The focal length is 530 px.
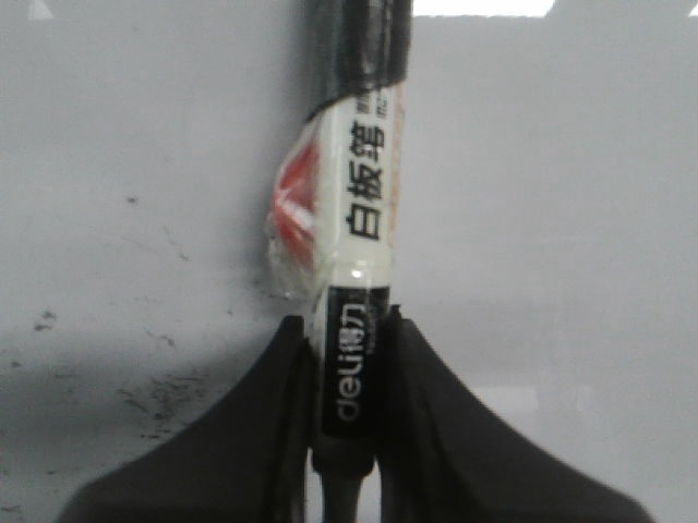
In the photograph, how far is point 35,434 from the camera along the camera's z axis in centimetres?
15.0

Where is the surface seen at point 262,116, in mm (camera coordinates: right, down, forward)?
(-20, -28, 123)

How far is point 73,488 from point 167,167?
103mm

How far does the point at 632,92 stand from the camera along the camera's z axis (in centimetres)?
12.6

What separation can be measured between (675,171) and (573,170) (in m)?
0.026

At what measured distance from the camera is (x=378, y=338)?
111mm

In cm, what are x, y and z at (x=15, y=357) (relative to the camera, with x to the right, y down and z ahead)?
(-8.7, 3.2, 14.1)

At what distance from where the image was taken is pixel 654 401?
16.1 cm

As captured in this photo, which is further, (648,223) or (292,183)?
(648,223)

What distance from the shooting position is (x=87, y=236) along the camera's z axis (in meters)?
0.130

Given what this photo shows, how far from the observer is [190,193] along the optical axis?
12.8 centimetres

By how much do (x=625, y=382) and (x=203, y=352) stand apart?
0.122 meters

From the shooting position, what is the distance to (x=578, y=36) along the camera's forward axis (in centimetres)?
12.1

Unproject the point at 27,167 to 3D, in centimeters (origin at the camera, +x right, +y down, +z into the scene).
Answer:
(-7.4, -1.6, 12.3)

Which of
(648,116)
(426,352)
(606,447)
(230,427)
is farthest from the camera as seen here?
(606,447)

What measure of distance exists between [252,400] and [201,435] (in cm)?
1.2

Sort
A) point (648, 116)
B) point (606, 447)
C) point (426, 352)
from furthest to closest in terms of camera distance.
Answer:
point (606, 447) → point (648, 116) → point (426, 352)

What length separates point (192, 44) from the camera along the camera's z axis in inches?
4.58

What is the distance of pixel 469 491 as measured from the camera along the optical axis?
6.1 centimetres

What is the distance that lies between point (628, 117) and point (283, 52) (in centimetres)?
8.3

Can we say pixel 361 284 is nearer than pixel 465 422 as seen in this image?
No

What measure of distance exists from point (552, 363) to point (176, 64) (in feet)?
0.414
